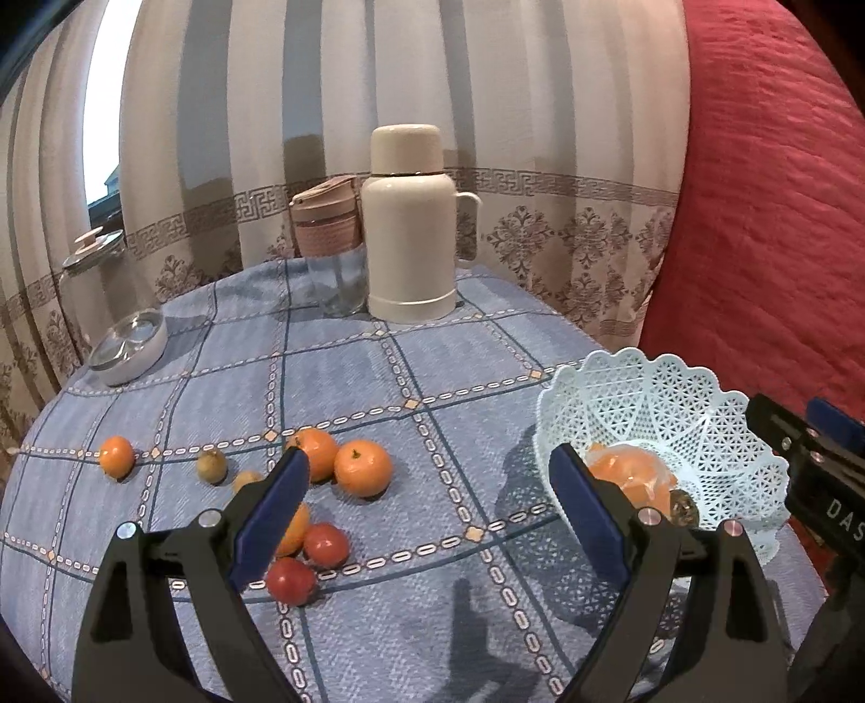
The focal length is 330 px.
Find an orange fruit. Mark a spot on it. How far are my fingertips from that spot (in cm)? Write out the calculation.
Where the fingertips would meet: pixel (428, 442), depth: about 13.1 cm
Orange fruit: pixel (361, 467), depth: about 20.1 cm
Forward = object depth - fingertip depth = 20.1 - 13.1 = 7.0 cm
Right of the fingertips: about -4.2 cm
Down from the fingertips: about 3.6 cm
Total distance = sqrt(forward^2 + right^2 + down^2) = sqrt(7.0^2 + (-4.2)^2 + 3.6^2) = 8.9 cm
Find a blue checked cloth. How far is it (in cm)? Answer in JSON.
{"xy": [466, 591], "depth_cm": 15.4}
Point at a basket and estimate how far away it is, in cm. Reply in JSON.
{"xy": [665, 406], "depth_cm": 24.3}
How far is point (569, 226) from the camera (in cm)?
68.8
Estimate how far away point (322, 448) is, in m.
0.21
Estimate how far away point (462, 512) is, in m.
0.20
